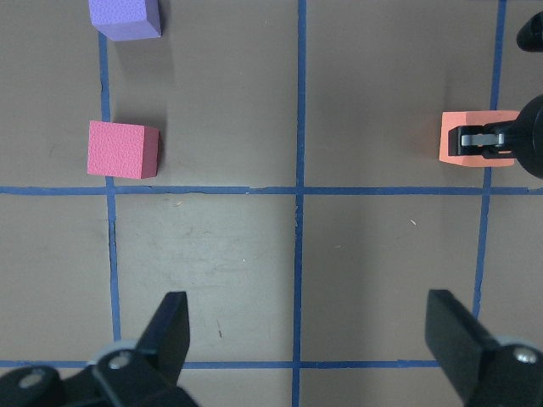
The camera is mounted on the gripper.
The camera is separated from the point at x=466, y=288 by 53 centimetres.
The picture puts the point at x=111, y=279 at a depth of 52 centimetres.
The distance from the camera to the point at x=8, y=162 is 49 centimetres.
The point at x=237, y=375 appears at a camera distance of 54 centimetres.
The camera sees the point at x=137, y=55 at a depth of 48 centimetres.
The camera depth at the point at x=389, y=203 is 51 centimetres.
